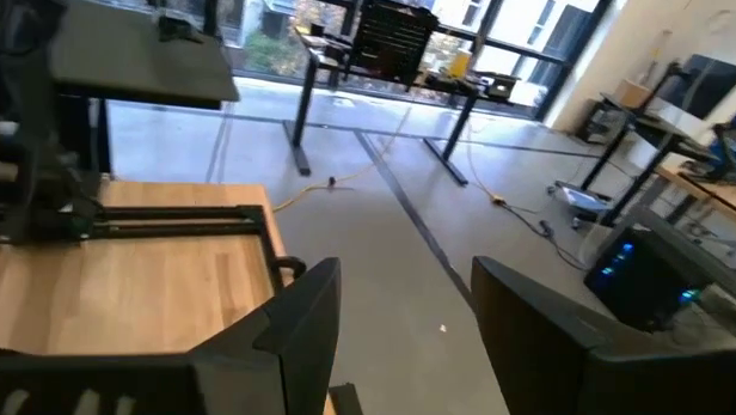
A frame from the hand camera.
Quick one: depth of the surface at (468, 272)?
2.57m

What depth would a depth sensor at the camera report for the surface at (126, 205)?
0.82m

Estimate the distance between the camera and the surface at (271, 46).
4.02m

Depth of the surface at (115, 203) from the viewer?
0.81m

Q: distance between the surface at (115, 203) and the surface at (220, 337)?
0.90m

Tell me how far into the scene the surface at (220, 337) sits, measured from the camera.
0.06m

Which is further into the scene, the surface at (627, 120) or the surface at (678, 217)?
the surface at (627, 120)

